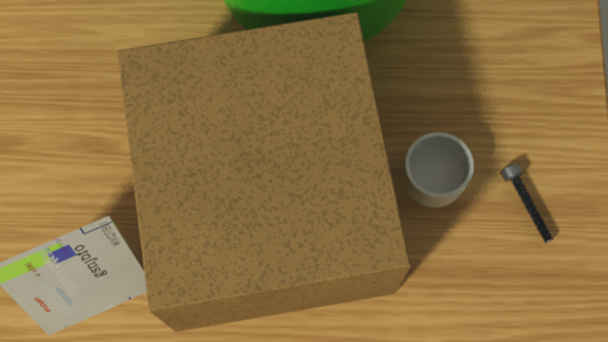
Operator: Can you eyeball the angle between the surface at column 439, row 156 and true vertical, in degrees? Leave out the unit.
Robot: 90
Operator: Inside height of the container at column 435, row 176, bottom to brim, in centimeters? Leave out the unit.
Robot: 2
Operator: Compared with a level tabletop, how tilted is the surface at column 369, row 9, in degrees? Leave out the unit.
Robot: 85
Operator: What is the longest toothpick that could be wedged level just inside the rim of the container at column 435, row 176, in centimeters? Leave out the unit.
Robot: 3
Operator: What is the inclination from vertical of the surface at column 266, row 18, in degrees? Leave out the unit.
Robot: 6
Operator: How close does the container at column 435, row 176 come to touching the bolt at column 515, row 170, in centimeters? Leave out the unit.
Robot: 2
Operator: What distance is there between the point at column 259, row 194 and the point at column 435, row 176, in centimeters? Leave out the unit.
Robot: 12
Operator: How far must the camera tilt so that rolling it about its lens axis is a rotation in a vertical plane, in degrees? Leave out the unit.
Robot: 74
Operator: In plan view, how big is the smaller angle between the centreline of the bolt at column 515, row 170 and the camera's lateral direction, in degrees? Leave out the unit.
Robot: 66
